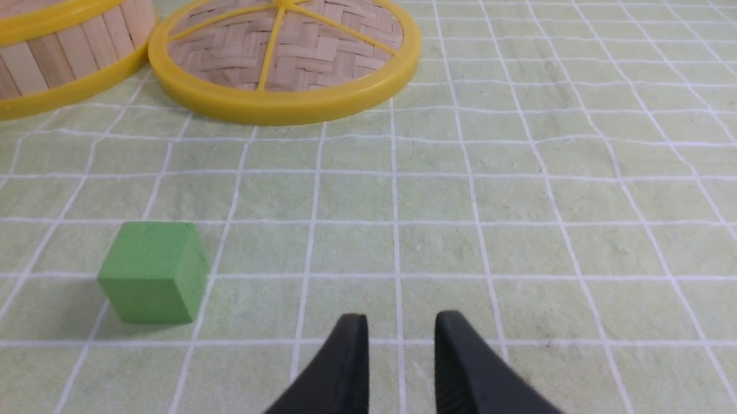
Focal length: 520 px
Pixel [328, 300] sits 0.259 metres from the camera.
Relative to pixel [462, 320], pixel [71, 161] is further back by 0.221 metres.
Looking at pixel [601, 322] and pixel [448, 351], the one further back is pixel [601, 322].
